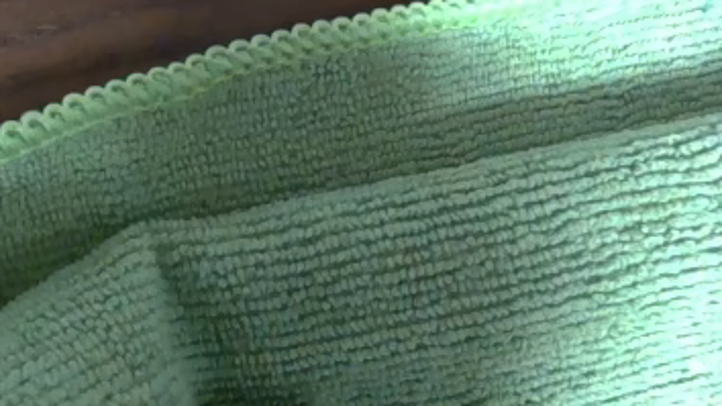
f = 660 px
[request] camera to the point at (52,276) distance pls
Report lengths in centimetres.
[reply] 7.9 centimetres.
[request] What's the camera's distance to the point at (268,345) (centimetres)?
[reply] 8.6 centimetres.
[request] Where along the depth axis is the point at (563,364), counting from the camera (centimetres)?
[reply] 9.6 centimetres.
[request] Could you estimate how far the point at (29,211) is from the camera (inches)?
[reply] 3.4 inches.
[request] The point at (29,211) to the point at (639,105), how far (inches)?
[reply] 3.6 inches.
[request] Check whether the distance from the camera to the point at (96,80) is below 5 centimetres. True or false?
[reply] False.
